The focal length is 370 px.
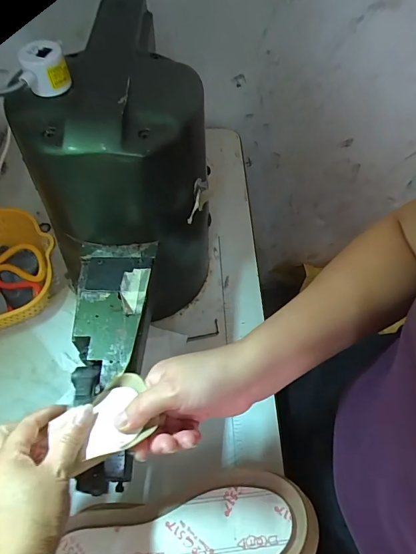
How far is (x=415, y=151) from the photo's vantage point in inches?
38.02

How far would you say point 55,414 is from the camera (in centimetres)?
33.8

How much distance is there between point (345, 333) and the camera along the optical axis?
33.7 cm

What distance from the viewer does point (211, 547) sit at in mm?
352

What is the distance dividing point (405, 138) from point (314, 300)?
2.622 feet

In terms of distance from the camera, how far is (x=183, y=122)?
14.43 inches

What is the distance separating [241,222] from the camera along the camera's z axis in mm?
722

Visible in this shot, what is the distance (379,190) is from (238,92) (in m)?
0.527

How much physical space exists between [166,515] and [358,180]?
96.3 cm

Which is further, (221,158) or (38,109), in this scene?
(221,158)

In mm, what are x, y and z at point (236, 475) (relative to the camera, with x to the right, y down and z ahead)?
(31, 215, 402)

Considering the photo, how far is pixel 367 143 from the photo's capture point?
943 millimetres

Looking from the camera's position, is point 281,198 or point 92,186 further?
point 281,198

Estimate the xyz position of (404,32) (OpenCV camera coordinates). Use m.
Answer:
(0.382, -0.476, 0.724)

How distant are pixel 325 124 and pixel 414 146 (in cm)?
25.2

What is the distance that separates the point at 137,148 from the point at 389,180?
915 millimetres

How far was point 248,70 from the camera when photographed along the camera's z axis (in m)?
0.759

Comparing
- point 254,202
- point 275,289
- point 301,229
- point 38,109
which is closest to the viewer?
point 38,109

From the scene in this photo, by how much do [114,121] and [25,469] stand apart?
0.973 ft

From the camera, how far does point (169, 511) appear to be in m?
0.371

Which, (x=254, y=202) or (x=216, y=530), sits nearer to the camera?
(x=216, y=530)

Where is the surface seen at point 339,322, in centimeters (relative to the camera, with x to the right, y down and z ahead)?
(11.9, 4.1, 33.6)

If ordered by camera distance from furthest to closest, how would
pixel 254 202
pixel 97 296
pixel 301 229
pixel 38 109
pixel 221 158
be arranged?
pixel 301 229 > pixel 254 202 > pixel 221 158 > pixel 97 296 > pixel 38 109
